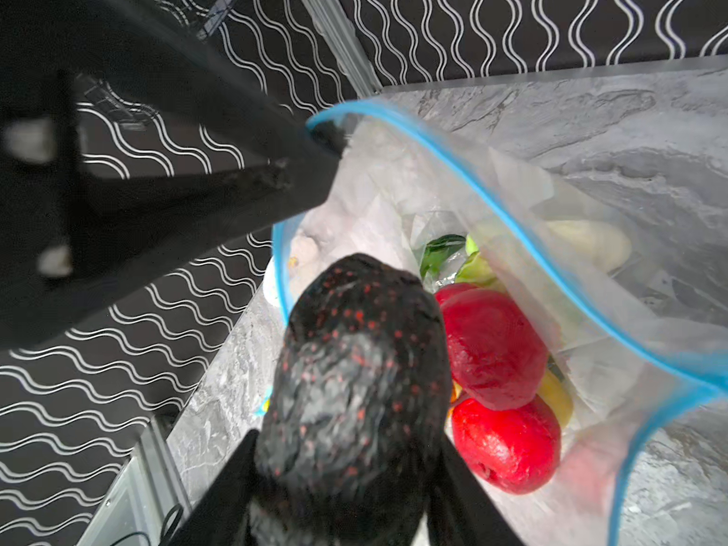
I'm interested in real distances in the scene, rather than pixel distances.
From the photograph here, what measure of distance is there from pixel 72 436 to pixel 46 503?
0.106 meters

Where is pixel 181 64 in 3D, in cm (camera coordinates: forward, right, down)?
(5.0, -3.1, -3.3)

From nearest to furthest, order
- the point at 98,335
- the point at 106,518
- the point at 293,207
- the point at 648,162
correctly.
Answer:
the point at 293,207 → the point at 648,162 → the point at 98,335 → the point at 106,518

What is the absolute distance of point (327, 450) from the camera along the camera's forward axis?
61mm

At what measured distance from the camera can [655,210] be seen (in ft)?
1.002

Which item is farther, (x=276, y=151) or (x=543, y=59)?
(x=543, y=59)

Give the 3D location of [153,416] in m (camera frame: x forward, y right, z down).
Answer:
(0.547, -0.380, 0.242)

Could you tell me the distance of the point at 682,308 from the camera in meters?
0.269

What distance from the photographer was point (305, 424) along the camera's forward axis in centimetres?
6.2

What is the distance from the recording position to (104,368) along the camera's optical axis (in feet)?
1.539

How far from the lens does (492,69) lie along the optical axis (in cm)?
50.1

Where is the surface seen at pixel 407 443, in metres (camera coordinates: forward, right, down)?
(0.063, 0.008, 0.031)

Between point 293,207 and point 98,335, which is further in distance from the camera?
point 98,335

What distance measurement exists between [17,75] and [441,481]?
0.094 m

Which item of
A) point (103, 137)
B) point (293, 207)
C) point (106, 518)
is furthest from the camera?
point (106, 518)

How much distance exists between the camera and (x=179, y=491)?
44.5cm

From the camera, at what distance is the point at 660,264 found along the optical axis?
287mm

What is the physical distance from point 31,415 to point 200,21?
0.578 m

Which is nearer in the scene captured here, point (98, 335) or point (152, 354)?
point (98, 335)

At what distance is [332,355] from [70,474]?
2.238 ft

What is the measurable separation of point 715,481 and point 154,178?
0.353m

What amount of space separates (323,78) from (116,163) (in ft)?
1.280

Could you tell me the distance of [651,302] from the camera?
0.280 m
